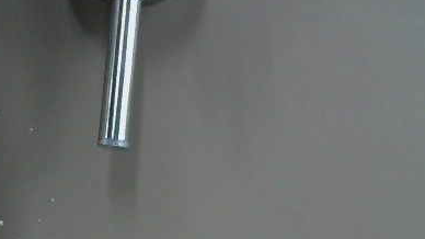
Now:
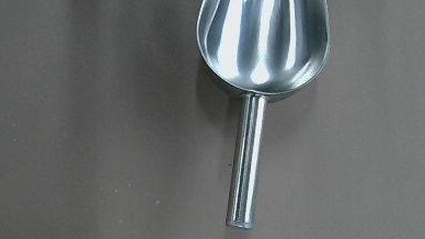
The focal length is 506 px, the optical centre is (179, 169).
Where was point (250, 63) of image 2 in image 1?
out of view
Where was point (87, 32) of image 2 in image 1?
out of view
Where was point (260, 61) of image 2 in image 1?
out of view
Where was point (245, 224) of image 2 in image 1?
[119, 142]
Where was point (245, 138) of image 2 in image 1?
[117, 44]
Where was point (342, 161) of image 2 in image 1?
[238, 72]
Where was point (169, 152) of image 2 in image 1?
[41, 72]
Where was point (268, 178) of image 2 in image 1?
[157, 95]
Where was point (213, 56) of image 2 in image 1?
out of view
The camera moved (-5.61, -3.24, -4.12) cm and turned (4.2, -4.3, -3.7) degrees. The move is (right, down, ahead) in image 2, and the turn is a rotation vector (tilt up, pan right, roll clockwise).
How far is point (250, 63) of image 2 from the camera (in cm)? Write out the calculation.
Same point in image 1: out of view, so can't triangulate
Depth by eye ≈ 38.0 cm
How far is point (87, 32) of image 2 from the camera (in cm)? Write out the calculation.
Same point in image 1: out of view, so can't triangulate
Depth by eye ≈ 40.1 cm
